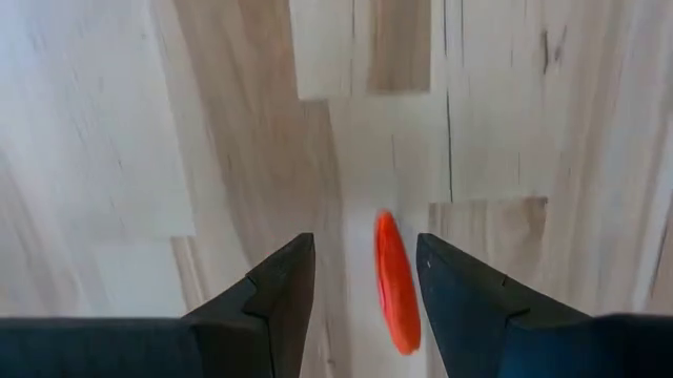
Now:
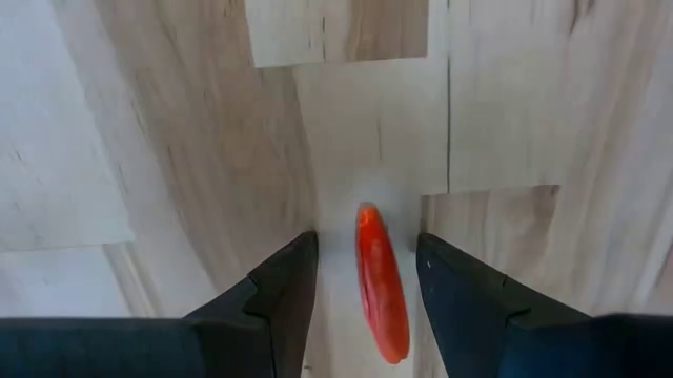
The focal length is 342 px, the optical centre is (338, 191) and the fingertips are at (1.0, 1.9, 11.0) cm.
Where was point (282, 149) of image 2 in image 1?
[316, 162]
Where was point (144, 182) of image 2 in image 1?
[208, 186]
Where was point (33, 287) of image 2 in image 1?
[112, 271]
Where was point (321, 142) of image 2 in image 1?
[347, 157]
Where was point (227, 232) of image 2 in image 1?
[269, 230]
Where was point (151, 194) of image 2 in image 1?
[213, 197]
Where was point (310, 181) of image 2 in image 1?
[338, 189]
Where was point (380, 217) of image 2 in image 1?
[394, 222]
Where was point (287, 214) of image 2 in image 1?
[318, 216]
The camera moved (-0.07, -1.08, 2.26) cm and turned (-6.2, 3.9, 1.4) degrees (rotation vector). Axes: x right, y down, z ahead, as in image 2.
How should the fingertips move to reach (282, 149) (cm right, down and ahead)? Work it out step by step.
In image 1: (316, 162)
Lens distortion: small
Corrected for the turn = (316, 162) rotated by (6.2, -3.9, -1.4) degrees = (291, 125)
Shift in y = 125 − 149 = -24 px
Pixels from centre = 125 − 191 = -66 px
Depth = (focal length × move down − pixels from centre × move ahead) / shift = (342 × (-1.08) − (-66) × 2.26) / (-24) = (-369.36 − (-149.16)) / (-24) = -220.2 / (-24) = 9.2 cm
Right of the camera = (x − centre x) × depth / focal length = (282 − 338) × 9.2 / 342 = -1.5 cm
Down from the camera = (y − centre y) × depth / focal length = (149 − 191) × 9.2 / 342 = -1.1 cm
From the fingertips = (right, down, depth) − fingertips = (-1.5, -1.1, 9.2) − (1.0, 1.9, 11.0) = (-2.5, -3.0, -1.8) cm
Would the fingertips close on that exact spot? no
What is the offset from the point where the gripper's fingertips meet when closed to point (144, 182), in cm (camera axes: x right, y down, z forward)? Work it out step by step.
In image 1: (208, 186)
Lens distortion: small
Corrected for the turn = (208, 186) rotated by (6.2, -3.9, -1.4) degrees = (179, 152)
Shift in x = 179 − 144 = 35 px
Pixels from centre = 179 − 338 = -159 px
Depth = (focal length × move right − pixels from centre × move ahead) / shift = (342 × (-0.07) − (-159) × 2.26) / 35 = (-23.94 − (-359.34)) / 35 = 335.4 / 35 = 9.6 cm
Right of the camera = (x − centre x) × depth / focal length = (144 − 338) × 9.6 / 342 = -5.4 cm
Down from the camera = (y − centre y) × depth / focal length = (182 − 191) × 9.6 / 342 = -0.3 cm
From the fingertips = (right, down, depth) − fingertips = (-5.4, -0.3, 9.6) − (1.0, 1.9, 11.0) = (-6.4, -2.2, -1.4) cm
Would the fingertips close on that exact spot? no
